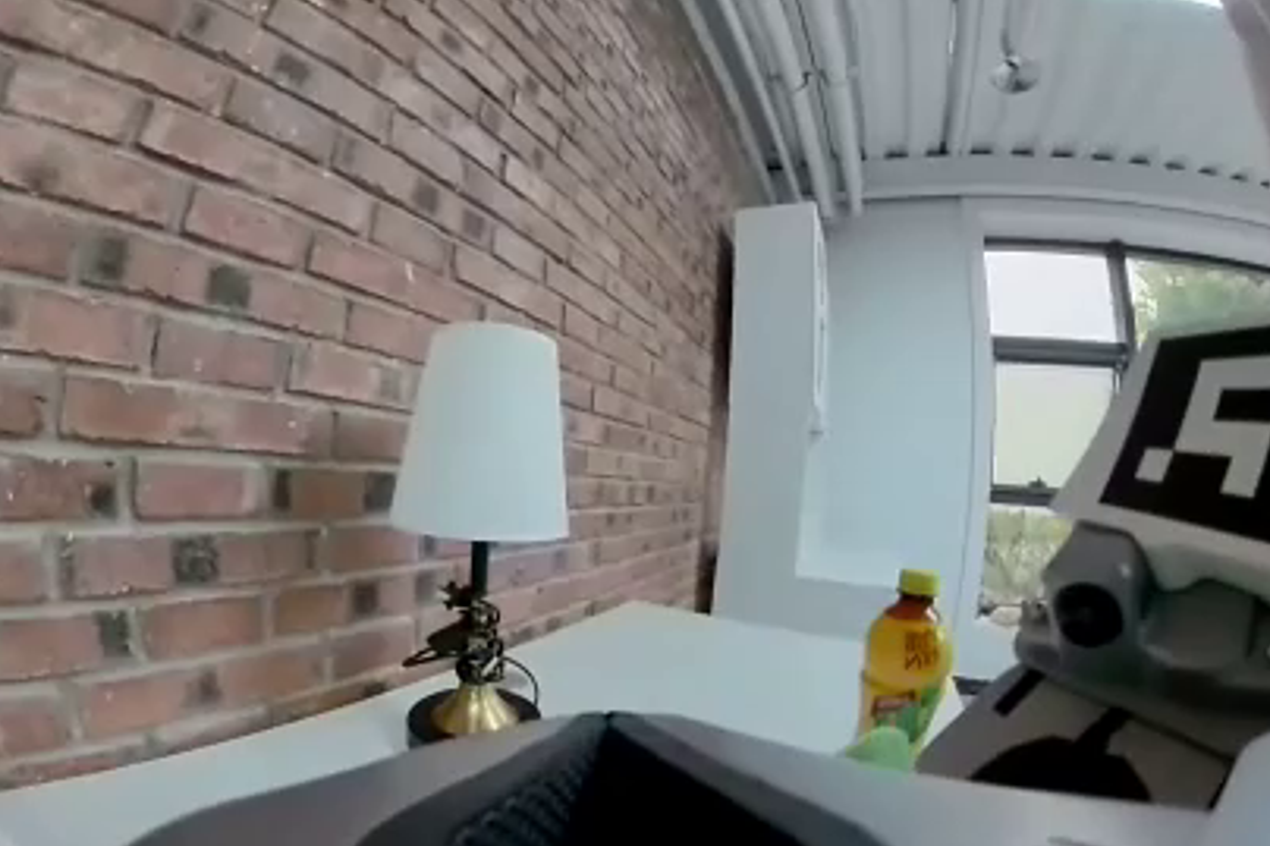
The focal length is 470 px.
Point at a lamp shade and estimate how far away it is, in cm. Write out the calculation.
Location: (482, 457)
Endpoints: (410, 432), (561, 432)
Size in pixels = 561 - 410 = 151 px
True size ≈ 12.5 cm
Depth = focal length * true size / size in pixels = 470 * 12.5 / 151 = 38.9 cm
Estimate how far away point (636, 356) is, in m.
1.031
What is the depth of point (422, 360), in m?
0.532
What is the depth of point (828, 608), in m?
1.346
